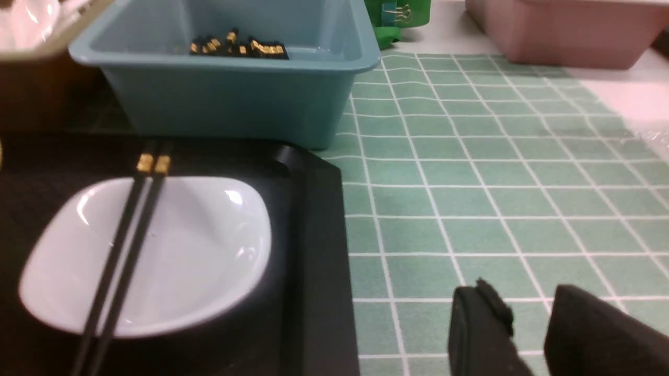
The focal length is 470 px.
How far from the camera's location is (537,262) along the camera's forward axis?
13.00 inches

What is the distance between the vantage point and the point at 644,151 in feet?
1.499

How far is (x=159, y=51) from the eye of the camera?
1.614ft

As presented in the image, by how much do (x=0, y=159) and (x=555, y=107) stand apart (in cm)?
52.3

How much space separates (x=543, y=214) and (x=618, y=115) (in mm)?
222

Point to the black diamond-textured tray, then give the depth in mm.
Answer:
(319, 250), 286 mm

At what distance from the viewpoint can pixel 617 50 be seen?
589mm

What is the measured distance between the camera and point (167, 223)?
1.023ft

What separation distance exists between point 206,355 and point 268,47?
421mm

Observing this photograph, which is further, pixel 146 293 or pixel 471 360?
pixel 146 293

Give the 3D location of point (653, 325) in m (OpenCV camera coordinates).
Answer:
(0.190, 0.079, 0.293)

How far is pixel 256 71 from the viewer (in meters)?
0.339

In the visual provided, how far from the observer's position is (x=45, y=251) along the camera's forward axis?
0.865 ft

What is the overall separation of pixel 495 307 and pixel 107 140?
370 millimetres

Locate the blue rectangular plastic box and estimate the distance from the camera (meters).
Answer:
[234, 100], 0.368 meters

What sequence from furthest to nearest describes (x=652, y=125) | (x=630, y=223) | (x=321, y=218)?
(x=652, y=125) > (x=630, y=223) > (x=321, y=218)

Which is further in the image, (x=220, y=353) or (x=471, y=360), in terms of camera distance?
(x=220, y=353)

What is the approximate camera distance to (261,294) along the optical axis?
28.7cm

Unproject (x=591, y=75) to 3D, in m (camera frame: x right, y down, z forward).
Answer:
(0.308, -0.151, 0.594)
